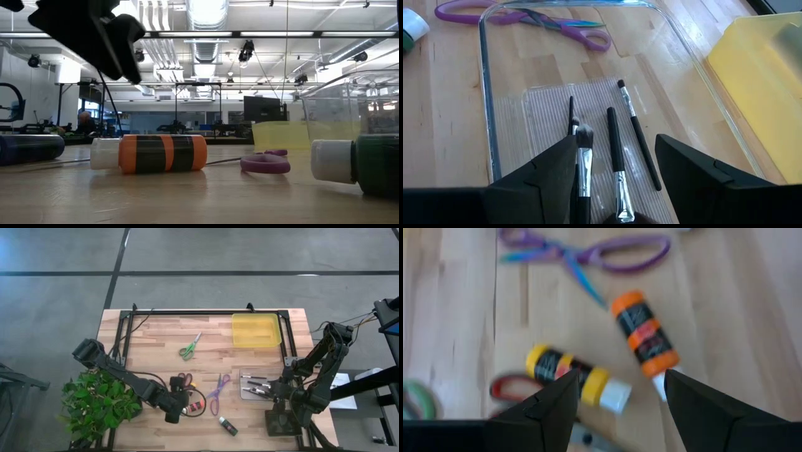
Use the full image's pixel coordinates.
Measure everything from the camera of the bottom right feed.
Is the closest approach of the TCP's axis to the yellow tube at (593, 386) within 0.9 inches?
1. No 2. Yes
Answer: 1
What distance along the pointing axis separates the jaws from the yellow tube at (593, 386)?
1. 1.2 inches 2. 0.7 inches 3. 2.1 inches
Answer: 3
